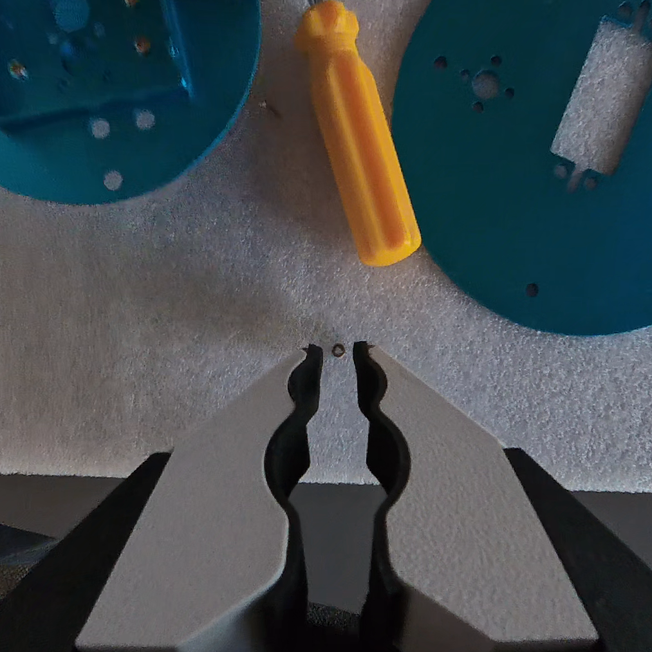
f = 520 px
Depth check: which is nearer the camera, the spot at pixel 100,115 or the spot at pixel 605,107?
The spot at pixel 100,115 and the spot at pixel 605,107 differ in depth, and the closer of them is the spot at pixel 100,115.
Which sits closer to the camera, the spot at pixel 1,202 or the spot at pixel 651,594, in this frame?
Of the spot at pixel 1,202 and the spot at pixel 651,594, the one in front from the camera's view is the spot at pixel 651,594.
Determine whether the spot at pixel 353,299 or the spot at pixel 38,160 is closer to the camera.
Of the spot at pixel 353,299 and the spot at pixel 38,160, nearest the camera position is the spot at pixel 38,160.
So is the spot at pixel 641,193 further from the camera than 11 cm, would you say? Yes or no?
Yes.
